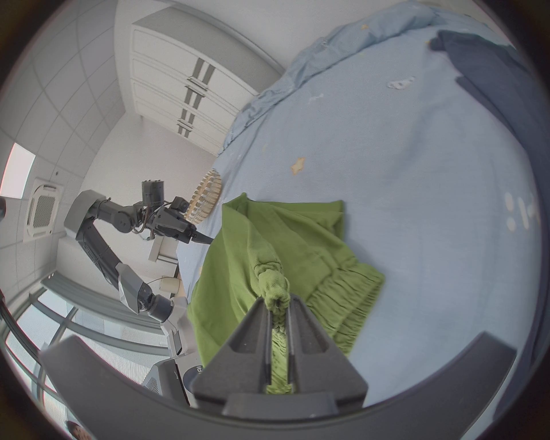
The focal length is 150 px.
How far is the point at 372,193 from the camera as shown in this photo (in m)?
0.137

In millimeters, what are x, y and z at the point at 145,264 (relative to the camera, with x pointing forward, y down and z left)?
(2530, 950, 2812)

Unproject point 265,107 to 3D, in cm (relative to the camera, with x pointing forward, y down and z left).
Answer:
(64.4, -57.8, 4.2)

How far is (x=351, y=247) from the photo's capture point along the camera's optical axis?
5.30 inches

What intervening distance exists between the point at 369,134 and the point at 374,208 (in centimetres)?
11.4

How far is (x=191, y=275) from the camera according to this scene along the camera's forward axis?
0.489 m

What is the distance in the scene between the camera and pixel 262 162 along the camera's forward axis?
1.277 ft

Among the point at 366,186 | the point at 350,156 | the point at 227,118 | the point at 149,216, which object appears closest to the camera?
the point at 366,186

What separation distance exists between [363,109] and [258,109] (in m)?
0.708

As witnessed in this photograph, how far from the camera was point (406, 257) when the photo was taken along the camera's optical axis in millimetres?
94

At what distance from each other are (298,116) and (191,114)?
191.1 centimetres

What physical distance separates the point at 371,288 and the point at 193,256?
2.075ft

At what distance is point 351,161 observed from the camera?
0.568ft

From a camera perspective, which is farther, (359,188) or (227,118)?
(227,118)

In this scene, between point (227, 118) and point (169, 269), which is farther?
point (169, 269)

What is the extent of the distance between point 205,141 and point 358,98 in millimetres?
2390

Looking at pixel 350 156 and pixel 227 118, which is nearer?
pixel 350 156

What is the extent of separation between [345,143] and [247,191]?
0.871 ft

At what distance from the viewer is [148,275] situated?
255.1 cm

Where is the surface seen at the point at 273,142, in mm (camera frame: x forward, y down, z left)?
(394, -222, 2)

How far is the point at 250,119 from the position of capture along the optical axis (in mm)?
769

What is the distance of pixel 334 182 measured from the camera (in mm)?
182

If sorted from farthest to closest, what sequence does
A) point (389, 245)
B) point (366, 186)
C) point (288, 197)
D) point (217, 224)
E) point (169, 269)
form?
point (169, 269)
point (217, 224)
point (288, 197)
point (366, 186)
point (389, 245)
